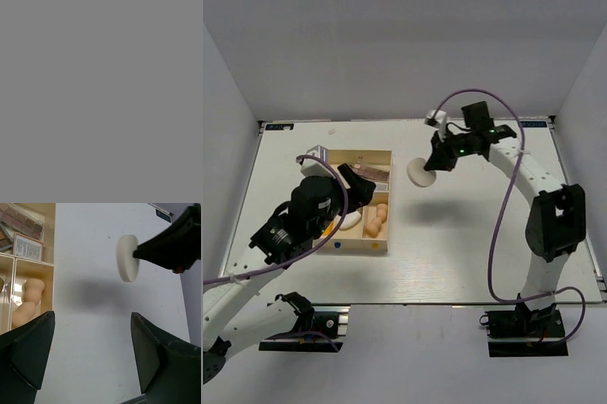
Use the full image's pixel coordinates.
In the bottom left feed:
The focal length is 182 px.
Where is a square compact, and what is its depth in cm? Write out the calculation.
Location: (28, 247)
Endpoints: (13, 244), (42, 251)
Span in the image = √((42 - 13)² + (251 - 244)²) = 30 px
Physical span ≈ 6.2 cm
Distance from the camera = focal length × physical span / span in the image = 182 × 6.2 / 30 = 37.6 cm
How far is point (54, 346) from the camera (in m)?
0.403
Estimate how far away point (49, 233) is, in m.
0.406
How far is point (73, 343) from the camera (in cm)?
43.1
